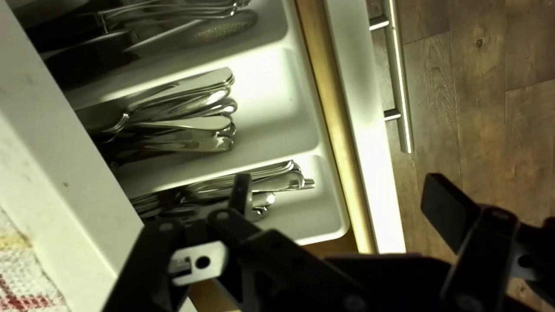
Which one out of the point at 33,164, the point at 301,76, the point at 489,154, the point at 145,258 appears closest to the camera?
the point at 145,258

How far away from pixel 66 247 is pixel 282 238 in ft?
0.459

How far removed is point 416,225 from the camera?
4.111ft

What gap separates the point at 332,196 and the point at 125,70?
229mm

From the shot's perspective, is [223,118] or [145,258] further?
[223,118]

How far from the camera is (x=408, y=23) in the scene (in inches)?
36.70

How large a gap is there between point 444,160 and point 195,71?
1091 millimetres

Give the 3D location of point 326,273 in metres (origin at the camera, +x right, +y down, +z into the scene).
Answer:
(0.011, 0.029, 0.078)

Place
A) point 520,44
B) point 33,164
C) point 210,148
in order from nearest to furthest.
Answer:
1. point 33,164
2. point 210,148
3. point 520,44

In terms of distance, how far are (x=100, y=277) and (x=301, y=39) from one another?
205mm

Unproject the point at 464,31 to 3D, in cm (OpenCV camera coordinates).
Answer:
(54.2, -36.8, 93.4)

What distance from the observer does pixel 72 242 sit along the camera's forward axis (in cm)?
17.0

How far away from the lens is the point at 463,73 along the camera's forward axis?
98.9 centimetres

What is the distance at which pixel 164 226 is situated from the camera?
106 millimetres

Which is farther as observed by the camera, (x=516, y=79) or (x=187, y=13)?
(x=516, y=79)

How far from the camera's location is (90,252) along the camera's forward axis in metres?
0.172

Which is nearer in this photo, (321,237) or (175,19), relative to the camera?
(175,19)

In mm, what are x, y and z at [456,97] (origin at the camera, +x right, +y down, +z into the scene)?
(570, -190, 1023)

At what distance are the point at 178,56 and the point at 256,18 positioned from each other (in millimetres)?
74

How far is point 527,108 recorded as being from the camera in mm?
1028

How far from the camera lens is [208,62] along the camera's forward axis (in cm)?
25.0

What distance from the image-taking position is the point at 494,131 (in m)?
1.068

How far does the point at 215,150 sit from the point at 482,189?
1.194m
